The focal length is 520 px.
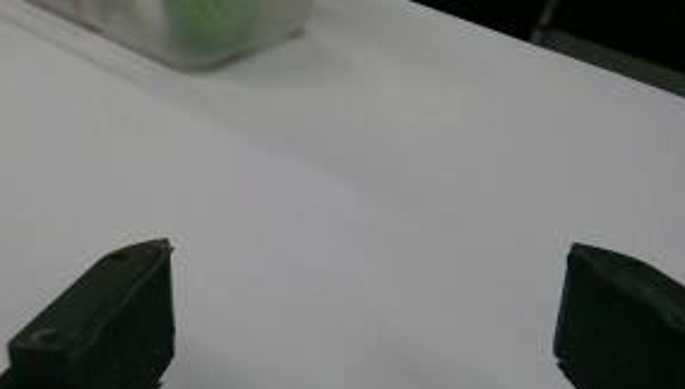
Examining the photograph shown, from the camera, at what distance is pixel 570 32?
5.343 ft

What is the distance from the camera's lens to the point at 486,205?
245mm

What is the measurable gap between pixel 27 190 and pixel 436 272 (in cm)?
15.8

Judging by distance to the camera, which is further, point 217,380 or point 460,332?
point 460,332

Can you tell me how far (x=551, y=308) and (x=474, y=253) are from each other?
0.04 m

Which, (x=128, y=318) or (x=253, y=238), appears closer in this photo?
(x=128, y=318)

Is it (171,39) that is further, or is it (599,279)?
(171,39)

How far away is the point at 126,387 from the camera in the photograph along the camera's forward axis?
0.07 metres

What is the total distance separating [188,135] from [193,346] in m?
0.12

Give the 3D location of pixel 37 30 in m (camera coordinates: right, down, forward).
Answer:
(-0.180, -0.097, 0.304)

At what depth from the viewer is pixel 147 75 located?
0.28 meters

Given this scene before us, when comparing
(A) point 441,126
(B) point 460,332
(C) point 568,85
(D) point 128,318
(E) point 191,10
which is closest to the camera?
(D) point 128,318

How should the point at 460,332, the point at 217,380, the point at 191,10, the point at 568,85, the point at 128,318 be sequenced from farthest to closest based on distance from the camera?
the point at 568,85, the point at 191,10, the point at 460,332, the point at 217,380, the point at 128,318

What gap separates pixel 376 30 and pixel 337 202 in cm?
23.0

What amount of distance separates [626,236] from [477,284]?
95 millimetres

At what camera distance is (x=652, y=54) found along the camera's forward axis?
1.57m

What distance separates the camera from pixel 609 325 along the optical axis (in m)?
0.08

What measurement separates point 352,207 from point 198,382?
10.4 centimetres

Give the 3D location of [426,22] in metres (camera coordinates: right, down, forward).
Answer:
(0.070, -0.145, 0.456)

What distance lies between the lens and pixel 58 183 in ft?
0.65

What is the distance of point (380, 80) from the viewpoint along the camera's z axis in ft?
1.11

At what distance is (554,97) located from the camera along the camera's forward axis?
1.232 ft

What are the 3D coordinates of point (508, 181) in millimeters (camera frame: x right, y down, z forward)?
(83, -6, 267)
